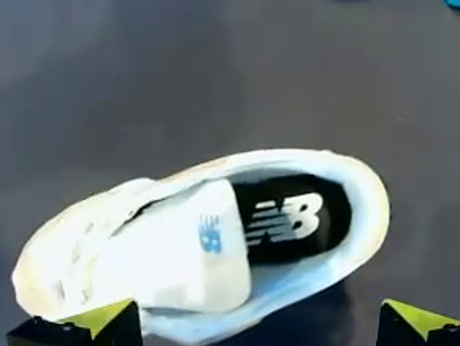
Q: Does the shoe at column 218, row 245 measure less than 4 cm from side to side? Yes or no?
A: no
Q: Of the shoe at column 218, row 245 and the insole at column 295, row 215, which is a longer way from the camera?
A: the insole
